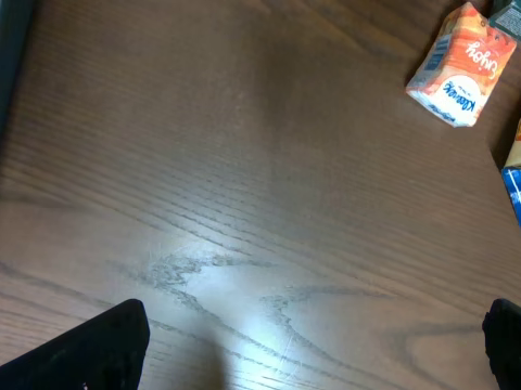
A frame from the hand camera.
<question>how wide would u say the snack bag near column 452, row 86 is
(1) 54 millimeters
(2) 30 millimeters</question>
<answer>1</answer>
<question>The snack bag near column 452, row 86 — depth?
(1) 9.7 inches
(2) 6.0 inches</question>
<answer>1</answer>
